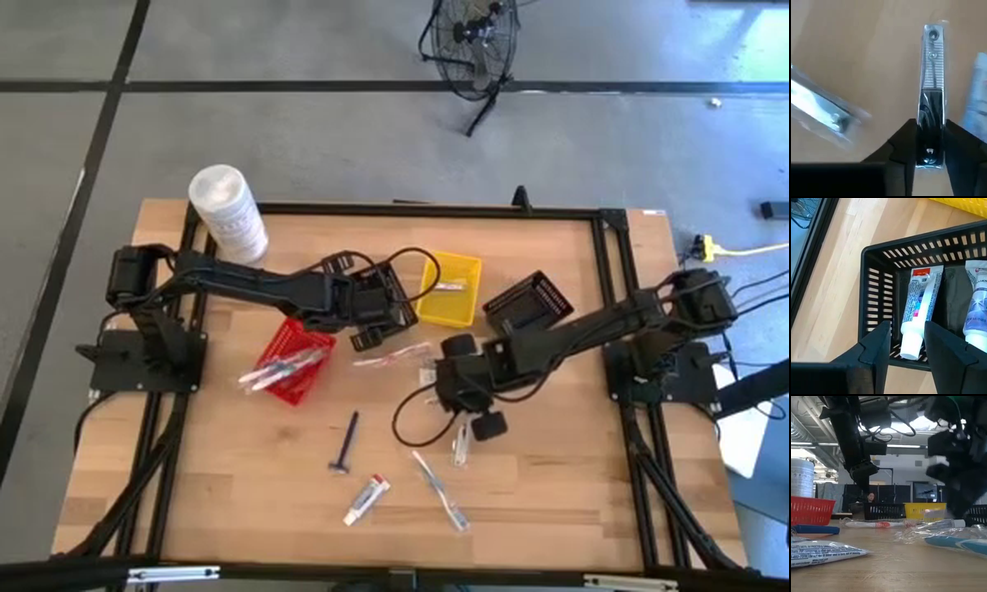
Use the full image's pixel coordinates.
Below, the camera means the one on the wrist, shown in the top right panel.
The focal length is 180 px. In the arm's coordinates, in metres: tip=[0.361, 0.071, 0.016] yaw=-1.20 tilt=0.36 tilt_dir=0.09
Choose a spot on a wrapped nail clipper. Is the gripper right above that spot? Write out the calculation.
Wrapped nail clipper: at (932, 65)
Going straight down, the gripper lands at: (930, 126)
Gap right in the picture ~ 0.000 m
Gap up in the picture ~ 0.038 m
Picture right, in the arm's axes = (cos(yaw), sin(yaw)) = (cos(-1.20), sin(-1.20)) = (0.362, -0.932)
Picture up, in the arm's axes = (-sin(yaw), cos(yaw)) = (0.932, 0.362)
Move = gap right * picture right + gap up * picture up = 0.000 * (0.362, -0.932) + 0.038 * (0.932, 0.362) = (0.035, 0.014) m
New position = tip + move = (0.361, 0.071) + (0.035, 0.014) = (0.396, 0.085) m
Distance to move = sqrt(0.035**2 + 0.014**2) = 0.038 m
Lined up (within 0.02 m)? 0.038 >= 0.02, so no
